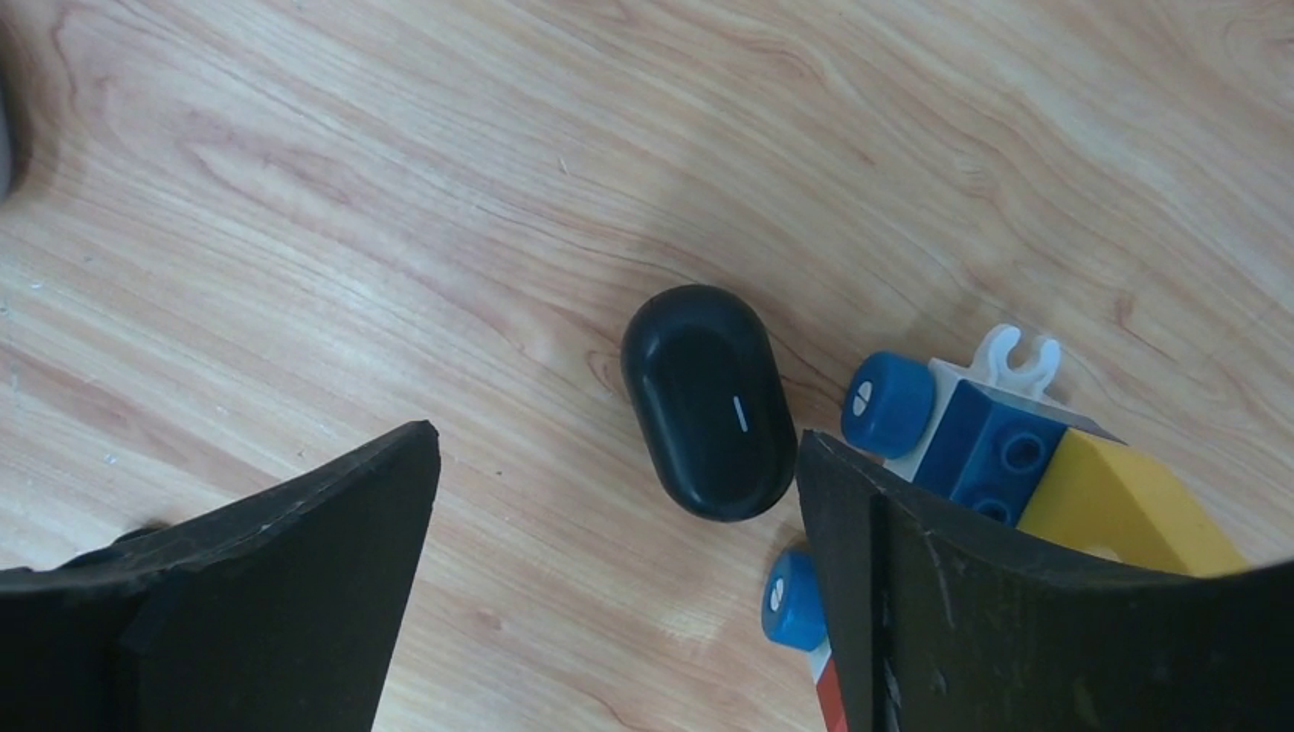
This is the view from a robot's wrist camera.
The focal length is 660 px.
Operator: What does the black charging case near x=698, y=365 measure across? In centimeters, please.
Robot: Approx. 3.8 cm
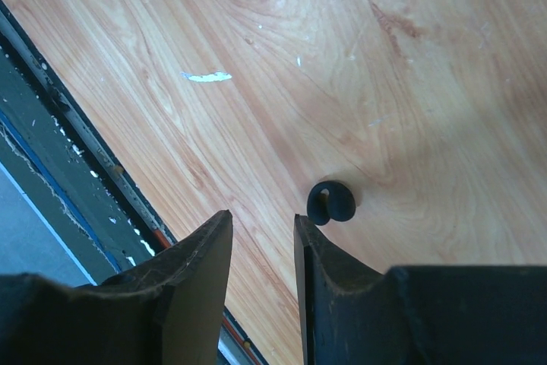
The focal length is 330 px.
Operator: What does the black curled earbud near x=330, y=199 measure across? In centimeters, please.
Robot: Approx. 2.5 cm
